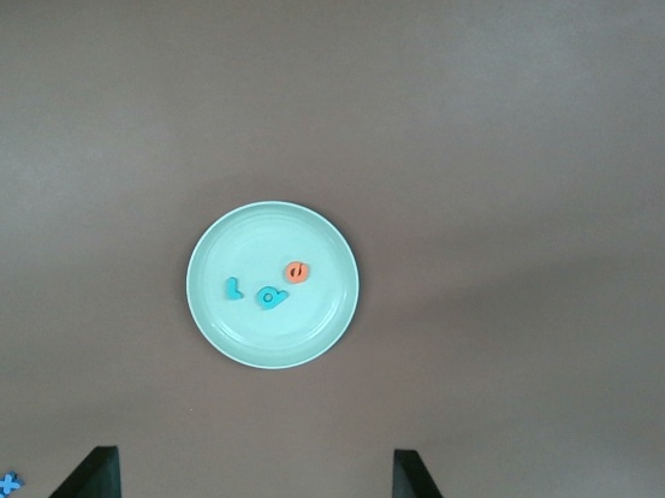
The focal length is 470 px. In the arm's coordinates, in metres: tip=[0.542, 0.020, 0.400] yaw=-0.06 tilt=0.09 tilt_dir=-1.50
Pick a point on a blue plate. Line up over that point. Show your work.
Blue plate: pixel (271, 271)
Spot straight below the gripper: (275, 272)
Gap right in the image ≈ -0.004 m
Gap up in the image ≈ 0.002 m
Image right, in the arm's axes = (cos(yaw), sin(yaw)) = (cos(-0.06), sin(-0.06)) = (0.998, -0.060)
Image up, in the arm's axes = (-sin(yaw), cos(yaw)) = (0.060, 0.998)
Move = gap right * image right + gap up * image up = -0.004 * (0.998, -0.060) + 0.002 * (0.060, 0.998) = (-0.004, 0.002) m
Target = tip + move = (0.542, 0.020) + (-0.004, 0.002) = (0.538, 0.022) m
Length of the move = sqrt((-0.004)^2 + 0.002^2) = 0.004 m
Lined up to begin with (within 0.02 m)? 0.004 < 0.02, so yes
